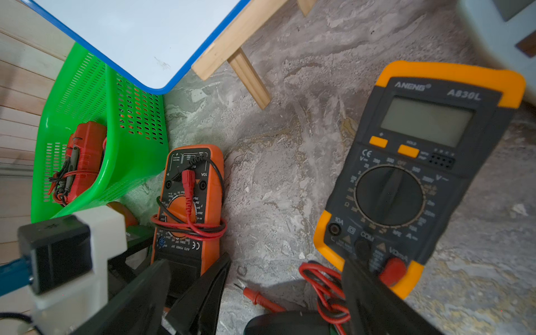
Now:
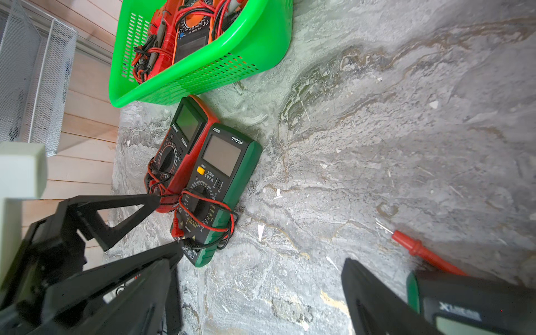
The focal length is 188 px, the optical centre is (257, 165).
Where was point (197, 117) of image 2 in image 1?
hidden
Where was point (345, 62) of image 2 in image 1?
hidden
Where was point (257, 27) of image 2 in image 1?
[123, 166]
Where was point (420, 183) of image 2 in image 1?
[253, 247]
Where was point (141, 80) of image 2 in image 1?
[63, 202]
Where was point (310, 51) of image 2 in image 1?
hidden
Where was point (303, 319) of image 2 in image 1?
out of view
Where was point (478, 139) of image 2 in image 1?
[269, 211]
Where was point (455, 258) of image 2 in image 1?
[277, 297]
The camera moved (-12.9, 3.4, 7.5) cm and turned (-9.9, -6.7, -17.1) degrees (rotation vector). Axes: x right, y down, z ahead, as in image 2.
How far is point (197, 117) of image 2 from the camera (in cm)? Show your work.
In image 1: hidden, so can't triangulate
Depth by eye: about 28.8 cm
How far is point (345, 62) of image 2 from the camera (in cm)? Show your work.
In image 1: hidden, so can't triangulate
Depth by eye: about 19.6 cm
